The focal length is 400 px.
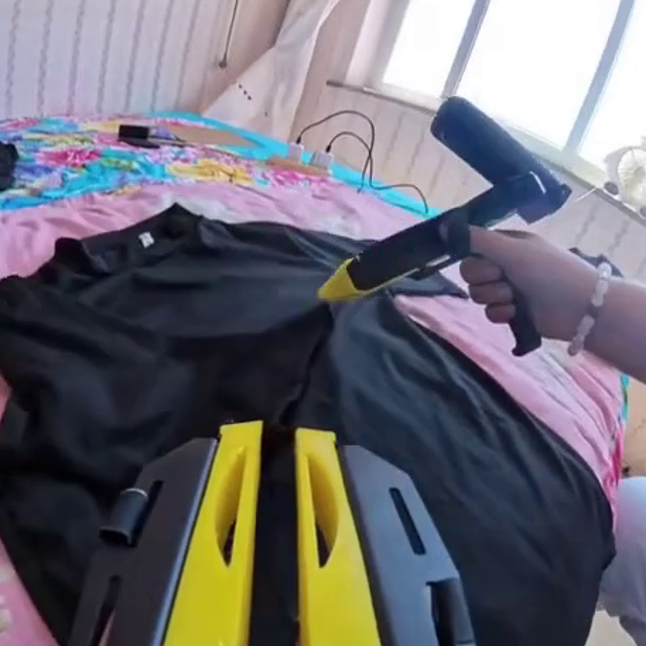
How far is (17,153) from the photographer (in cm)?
79.1

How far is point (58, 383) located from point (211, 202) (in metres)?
0.536

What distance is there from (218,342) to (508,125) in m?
2.120

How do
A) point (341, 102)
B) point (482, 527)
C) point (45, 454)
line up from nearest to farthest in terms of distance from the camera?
point (45, 454) → point (482, 527) → point (341, 102)

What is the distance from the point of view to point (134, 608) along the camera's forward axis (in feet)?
0.176

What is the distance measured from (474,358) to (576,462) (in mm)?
194

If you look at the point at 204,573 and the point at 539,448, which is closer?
the point at 204,573

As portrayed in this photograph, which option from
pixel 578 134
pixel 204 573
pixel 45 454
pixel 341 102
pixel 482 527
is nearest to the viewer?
pixel 204 573

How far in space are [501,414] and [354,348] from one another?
18.8 cm

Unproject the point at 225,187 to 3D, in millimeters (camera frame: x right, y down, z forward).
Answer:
(-219, -325, 911)

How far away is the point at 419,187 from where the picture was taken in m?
2.082

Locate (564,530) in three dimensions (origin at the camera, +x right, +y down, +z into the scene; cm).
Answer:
(25.1, 19.0, 32.3)

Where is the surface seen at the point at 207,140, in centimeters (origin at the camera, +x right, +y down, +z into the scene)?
(-41.0, -70.3, 141.7)

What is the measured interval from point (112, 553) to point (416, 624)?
6.3 centimetres

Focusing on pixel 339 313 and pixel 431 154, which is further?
pixel 431 154

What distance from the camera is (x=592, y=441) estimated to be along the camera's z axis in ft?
1.608

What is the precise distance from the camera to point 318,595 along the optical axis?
6.2cm

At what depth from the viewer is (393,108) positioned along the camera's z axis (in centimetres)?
203.8

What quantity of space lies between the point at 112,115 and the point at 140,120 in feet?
0.633

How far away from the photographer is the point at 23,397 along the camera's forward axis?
9.87 inches

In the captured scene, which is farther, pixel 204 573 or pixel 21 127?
pixel 21 127

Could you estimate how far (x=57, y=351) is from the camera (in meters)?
0.302

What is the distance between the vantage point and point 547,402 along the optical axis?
1.676ft
